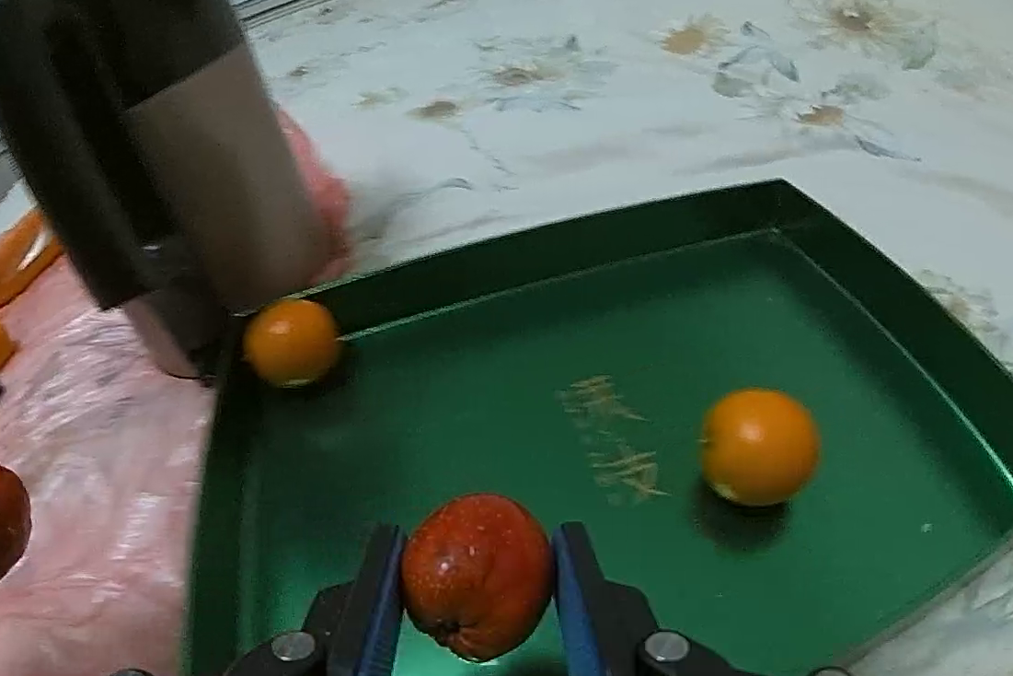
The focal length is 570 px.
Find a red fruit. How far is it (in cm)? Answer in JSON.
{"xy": [476, 565], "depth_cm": 10.1}
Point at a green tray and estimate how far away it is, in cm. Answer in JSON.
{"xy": [552, 366], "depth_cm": 23.4}
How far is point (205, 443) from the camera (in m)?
0.192
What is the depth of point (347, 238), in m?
0.348
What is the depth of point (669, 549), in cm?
16.8
